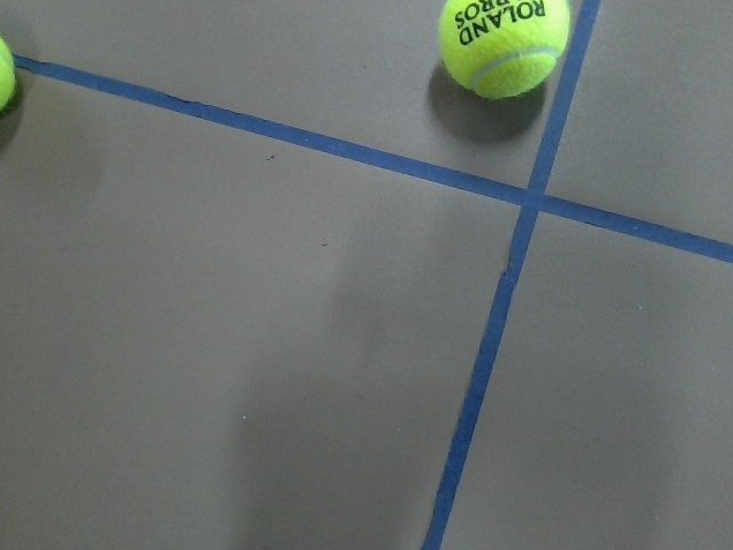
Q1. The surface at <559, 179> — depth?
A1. About 308 mm

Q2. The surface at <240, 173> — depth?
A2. About 330 mm

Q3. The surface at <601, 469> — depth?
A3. About 288 mm

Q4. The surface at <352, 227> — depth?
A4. About 318 mm

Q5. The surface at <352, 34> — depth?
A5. About 333 mm

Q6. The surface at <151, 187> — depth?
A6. About 336 mm

